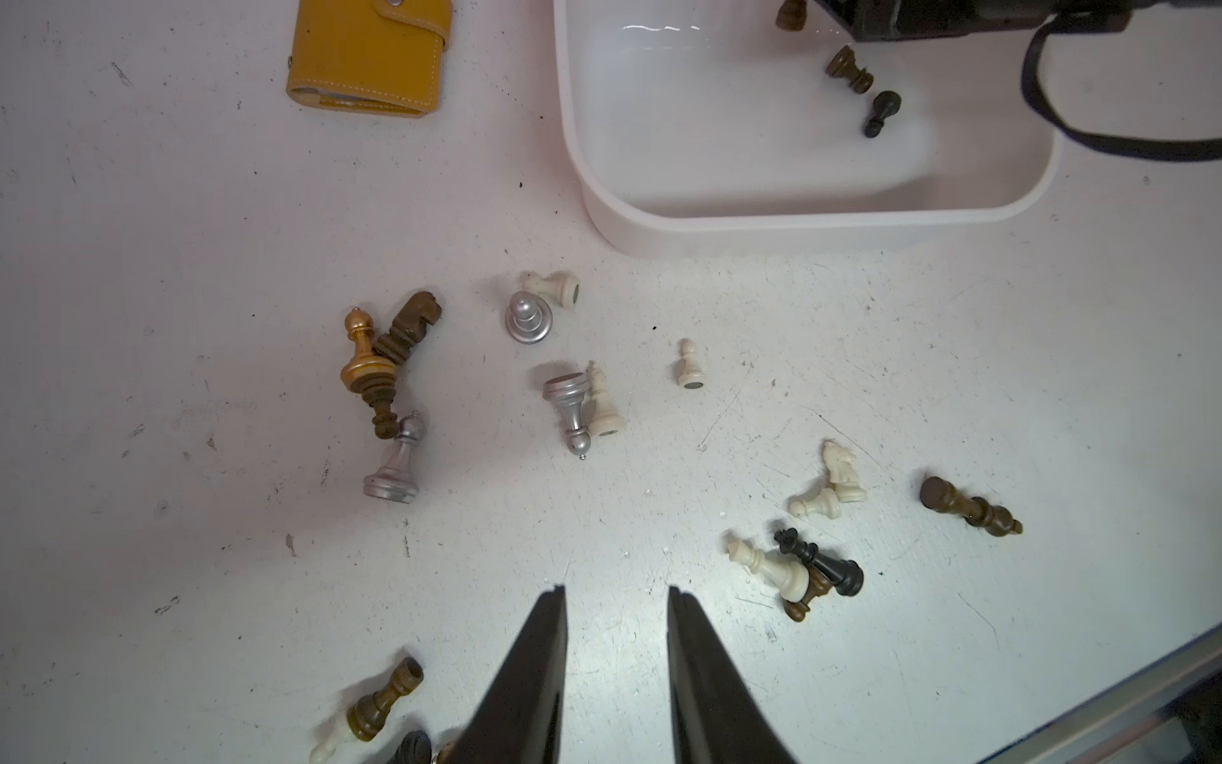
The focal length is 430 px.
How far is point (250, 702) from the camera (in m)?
0.204
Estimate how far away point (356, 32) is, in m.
0.231
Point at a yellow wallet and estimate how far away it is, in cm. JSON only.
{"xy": [366, 46], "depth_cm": 23.1}
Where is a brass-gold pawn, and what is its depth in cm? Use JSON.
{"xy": [366, 375], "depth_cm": 20.7}
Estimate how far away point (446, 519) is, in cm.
22.2
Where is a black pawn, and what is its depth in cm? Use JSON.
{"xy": [888, 99], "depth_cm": 26.1}
